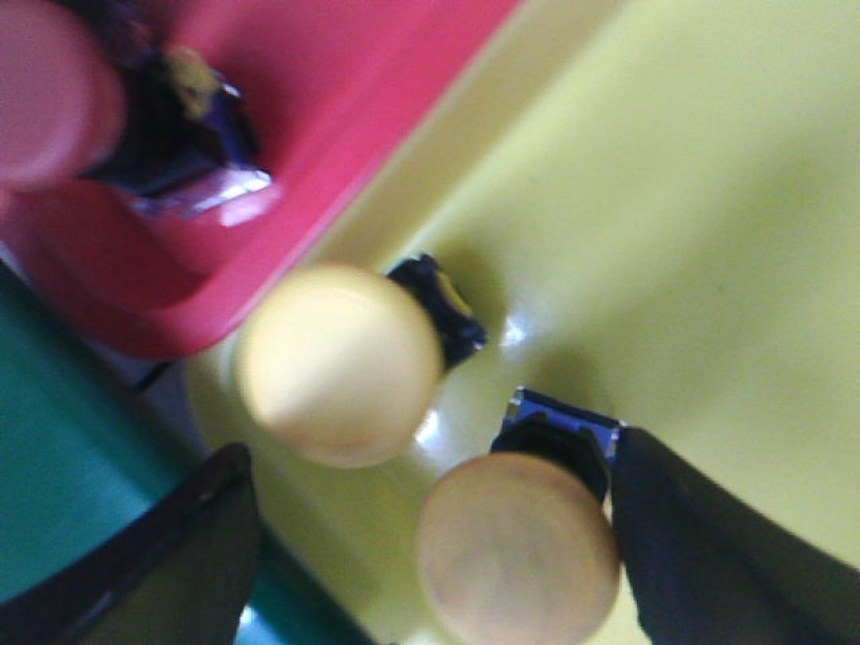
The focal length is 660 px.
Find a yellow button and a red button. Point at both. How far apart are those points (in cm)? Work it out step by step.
Yellow button: at (518, 548), depth ≈ 10.8 cm
Red button: at (47, 96), depth ≈ 13.1 cm
Offset in the image plane ≈ 12.1 cm
Depth offset = 13.1 - 10.8 = 2.3 cm
Total distance = sqrt(offset in the image plane^2 + depth offset^2) = sqrt(12.1^2 + 2.3^2) = 12.3 cm
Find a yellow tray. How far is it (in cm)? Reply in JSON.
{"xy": [699, 203], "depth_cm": 17.9}
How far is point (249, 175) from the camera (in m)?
0.19
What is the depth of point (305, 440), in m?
0.12
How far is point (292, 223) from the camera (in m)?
0.17
